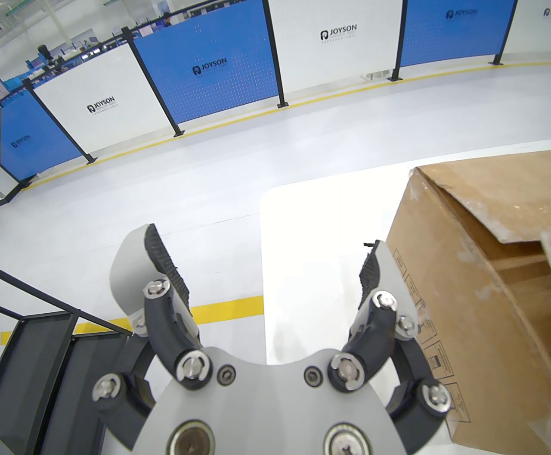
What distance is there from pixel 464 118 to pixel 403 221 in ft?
7.880

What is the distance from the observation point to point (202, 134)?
8.336 feet

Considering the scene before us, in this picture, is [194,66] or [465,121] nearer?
[465,121]

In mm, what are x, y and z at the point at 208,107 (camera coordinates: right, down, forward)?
(-737, -1574, 2552)

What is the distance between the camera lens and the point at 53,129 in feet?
7.968

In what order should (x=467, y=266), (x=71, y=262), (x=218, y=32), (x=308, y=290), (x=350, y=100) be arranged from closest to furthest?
1. (x=467, y=266)
2. (x=308, y=290)
3. (x=71, y=262)
4. (x=218, y=32)
5. (x=350, y=100)

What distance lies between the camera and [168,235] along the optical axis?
145.9 cm

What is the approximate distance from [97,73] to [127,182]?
4.300ft

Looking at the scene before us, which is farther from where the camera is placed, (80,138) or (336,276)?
(80,138)

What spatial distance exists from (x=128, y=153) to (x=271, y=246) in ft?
10.220

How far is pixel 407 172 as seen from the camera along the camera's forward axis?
43.7 centimetres

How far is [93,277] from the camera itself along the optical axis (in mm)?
1335

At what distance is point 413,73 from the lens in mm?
2480

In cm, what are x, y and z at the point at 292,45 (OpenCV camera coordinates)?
(27.1, -205.7, 216.5)

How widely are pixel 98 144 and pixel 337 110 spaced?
10.197 ft

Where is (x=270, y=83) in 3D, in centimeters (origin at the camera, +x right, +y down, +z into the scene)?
(3.3, -179.6, 242.3)

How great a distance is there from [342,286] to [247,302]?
2.633ft

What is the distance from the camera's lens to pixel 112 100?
233.5 centimetres

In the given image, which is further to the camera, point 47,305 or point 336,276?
point 47,305

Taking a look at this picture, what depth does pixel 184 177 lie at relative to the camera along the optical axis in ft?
6.334

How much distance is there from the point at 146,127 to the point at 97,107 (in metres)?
0.578

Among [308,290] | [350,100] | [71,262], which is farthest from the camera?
[350,100]

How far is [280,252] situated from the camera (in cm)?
36.4
